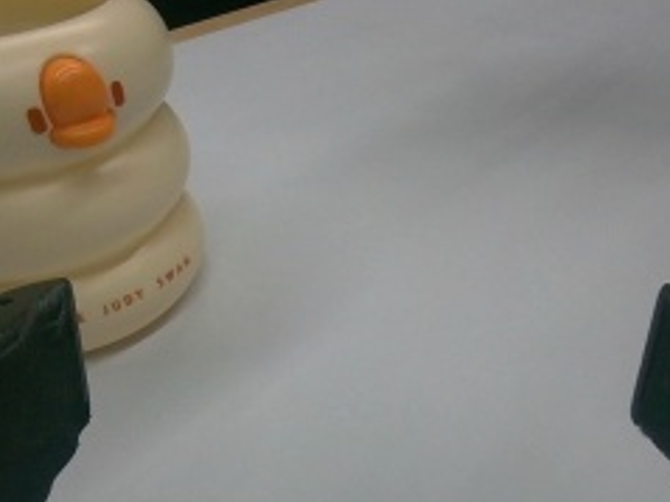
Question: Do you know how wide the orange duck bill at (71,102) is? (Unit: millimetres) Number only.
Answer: 17

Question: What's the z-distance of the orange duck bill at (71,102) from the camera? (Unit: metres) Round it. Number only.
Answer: 0.15

